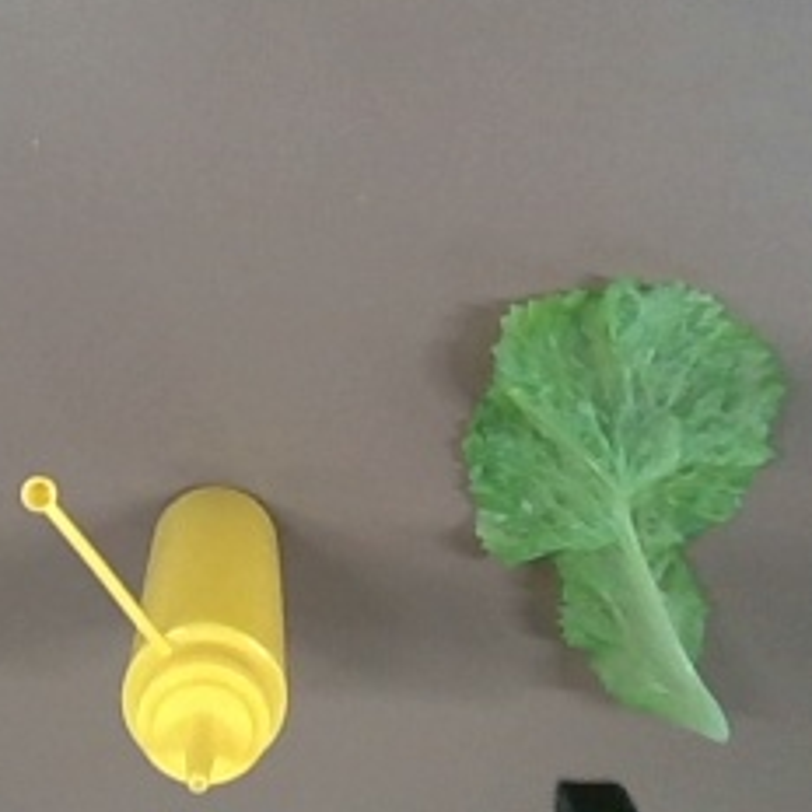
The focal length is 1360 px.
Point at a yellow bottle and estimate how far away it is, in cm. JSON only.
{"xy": [204, 677], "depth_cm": 38.0}
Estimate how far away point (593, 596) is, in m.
0.51
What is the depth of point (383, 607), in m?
0.53
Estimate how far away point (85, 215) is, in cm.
50.7
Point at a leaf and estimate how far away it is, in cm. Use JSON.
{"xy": [617, 435], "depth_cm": 49.3}
